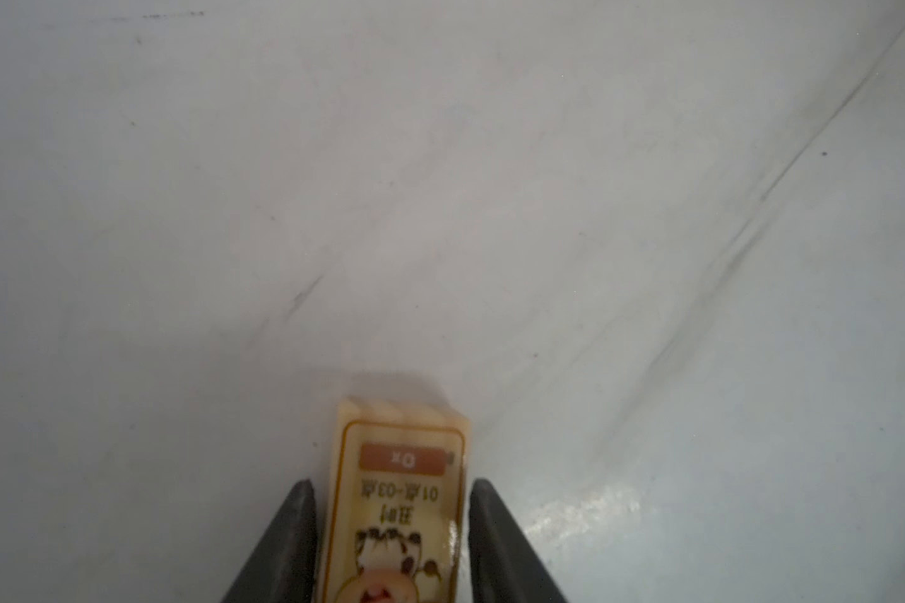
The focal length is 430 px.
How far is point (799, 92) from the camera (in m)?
0.127
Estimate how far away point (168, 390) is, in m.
0.097
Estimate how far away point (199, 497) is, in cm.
9.6
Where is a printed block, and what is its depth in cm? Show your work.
Location: (396, 526)
Edges: (329, 525), (460, 539)
Size in the image = √((460 − 329)² + (539 − 525)²) = 132 px
Actual size ≈ 2.7 cm
Depth = focal length × actual size ÷ size in the image = 430 × 2.7 ÷ 132 = 8.8 cm
